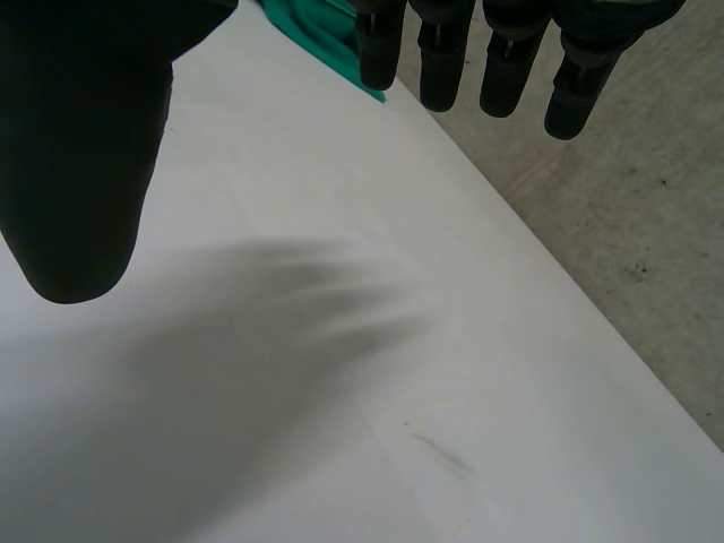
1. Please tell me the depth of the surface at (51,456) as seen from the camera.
About 12.5 centimetres
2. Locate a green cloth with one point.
(310,22)
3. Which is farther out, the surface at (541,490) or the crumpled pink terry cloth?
Not found
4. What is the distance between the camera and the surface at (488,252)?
About 46.4 centimetres
